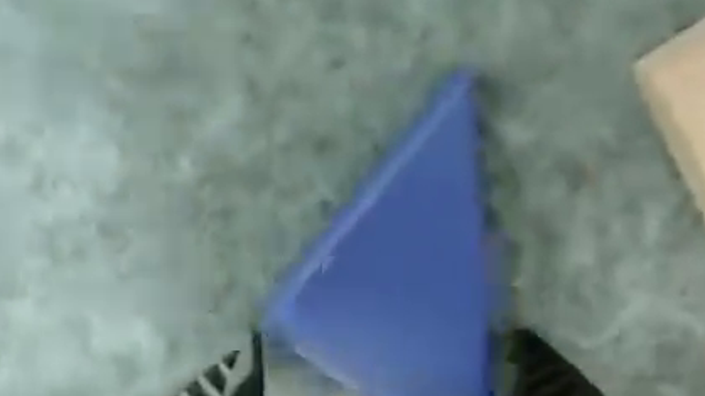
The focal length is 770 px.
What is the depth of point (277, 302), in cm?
11.1
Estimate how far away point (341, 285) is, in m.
0.105
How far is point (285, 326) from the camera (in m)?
0.108
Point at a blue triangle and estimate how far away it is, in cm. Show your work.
Location: (385, 305)
Edges: (281, 285), (493, 279)
Apparent span = √((493 − 281)² + (285 − 279)²) = 212 px
Real span ≈ 3.0 cm
Depth = focal length × real span ÷ apparent span = 770 × 3.0 ÷ 212 = 10.9 cm
